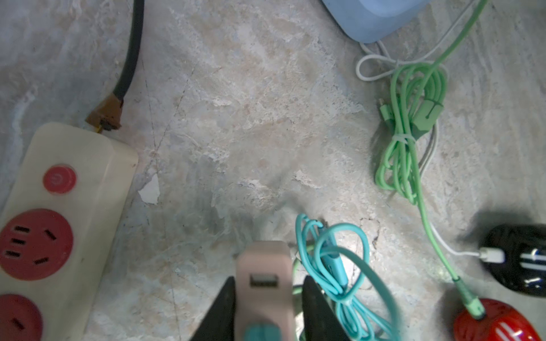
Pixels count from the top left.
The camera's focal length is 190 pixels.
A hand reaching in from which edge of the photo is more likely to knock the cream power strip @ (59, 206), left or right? left
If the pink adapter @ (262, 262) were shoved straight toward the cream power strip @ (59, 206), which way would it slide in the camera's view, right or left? left
